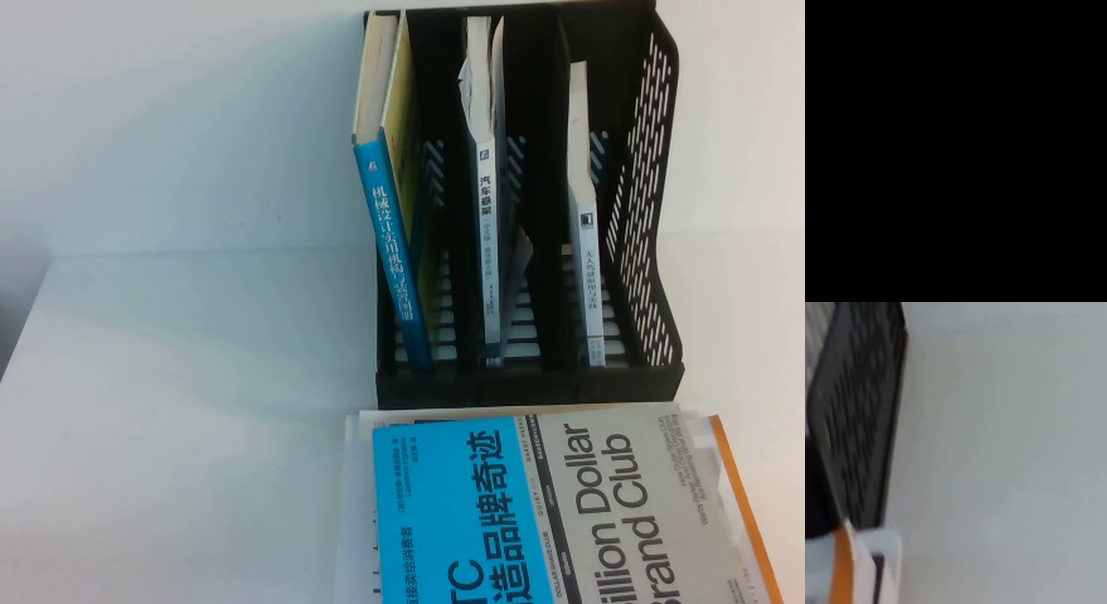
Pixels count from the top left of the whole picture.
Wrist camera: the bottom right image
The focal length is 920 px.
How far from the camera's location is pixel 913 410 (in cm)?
54.6

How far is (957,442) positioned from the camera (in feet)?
1.674

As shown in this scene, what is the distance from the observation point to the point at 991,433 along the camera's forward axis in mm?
511

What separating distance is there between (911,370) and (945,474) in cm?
11.8

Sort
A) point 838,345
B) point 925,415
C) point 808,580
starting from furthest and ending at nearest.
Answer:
point 925,415, point 838,345, point 808,580

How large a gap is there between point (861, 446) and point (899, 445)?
0.273 ft

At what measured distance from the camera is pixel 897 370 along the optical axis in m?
0.575

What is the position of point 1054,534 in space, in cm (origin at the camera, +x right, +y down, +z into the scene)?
(4.6, 3.8, 43.2)

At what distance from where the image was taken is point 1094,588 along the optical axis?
399 millimetres

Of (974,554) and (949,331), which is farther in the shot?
(949,331)

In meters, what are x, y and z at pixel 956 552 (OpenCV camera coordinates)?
(0.000, 0.047, 0.436)

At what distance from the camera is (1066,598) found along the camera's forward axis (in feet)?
1.302

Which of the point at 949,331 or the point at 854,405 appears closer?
the point at 854,405

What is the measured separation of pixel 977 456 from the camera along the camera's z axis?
1.627 feet

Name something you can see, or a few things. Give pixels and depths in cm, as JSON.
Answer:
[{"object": "stand", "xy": [862, 370], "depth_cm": 46.5}]

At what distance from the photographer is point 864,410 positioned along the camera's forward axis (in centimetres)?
45.7

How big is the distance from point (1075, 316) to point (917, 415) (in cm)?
13.7

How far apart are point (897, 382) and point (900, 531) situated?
0.453ft
